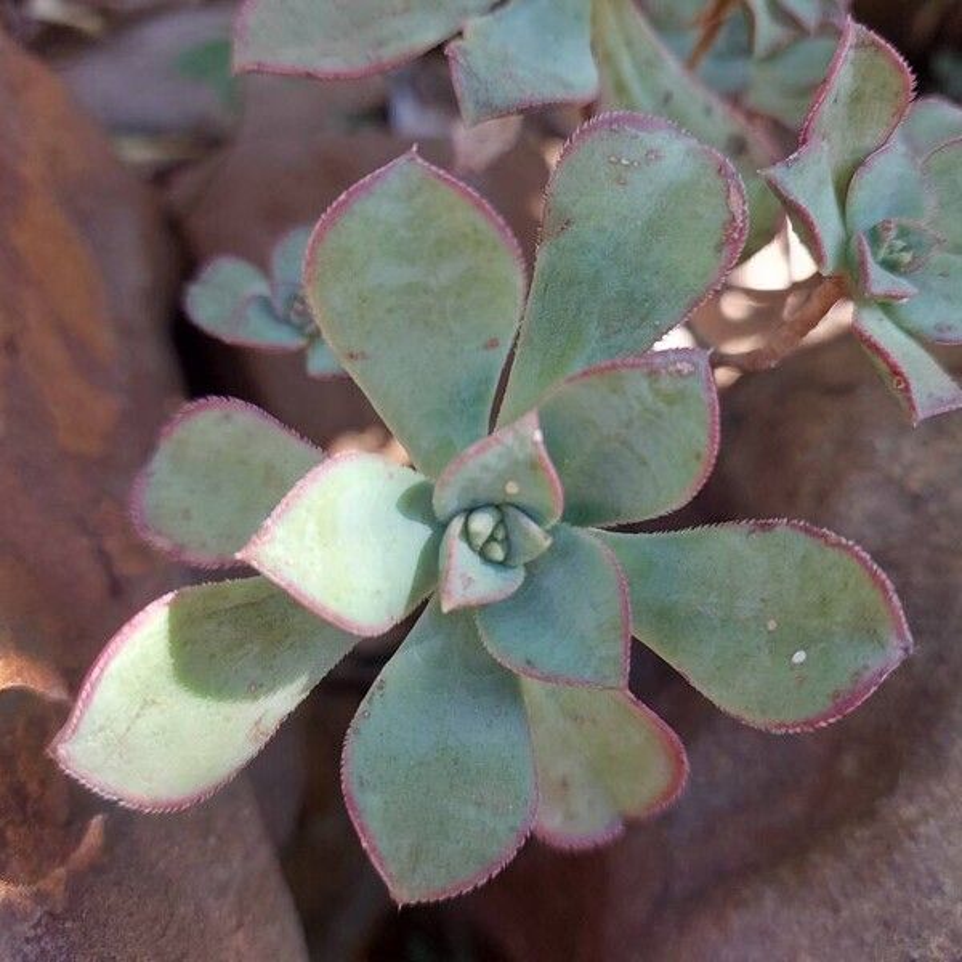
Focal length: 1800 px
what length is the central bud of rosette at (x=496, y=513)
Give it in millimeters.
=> It measures roughly 23 mm.
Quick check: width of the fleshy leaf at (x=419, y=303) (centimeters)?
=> 2.4 cm wide.
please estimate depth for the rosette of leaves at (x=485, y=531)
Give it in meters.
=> Somewhere near 0.203 m.
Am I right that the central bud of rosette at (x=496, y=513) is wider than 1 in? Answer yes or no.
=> No.
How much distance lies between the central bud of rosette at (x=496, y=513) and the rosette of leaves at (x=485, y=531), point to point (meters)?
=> Around 0.003 m, point to point.
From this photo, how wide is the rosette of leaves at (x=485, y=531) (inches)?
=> 3.8 in
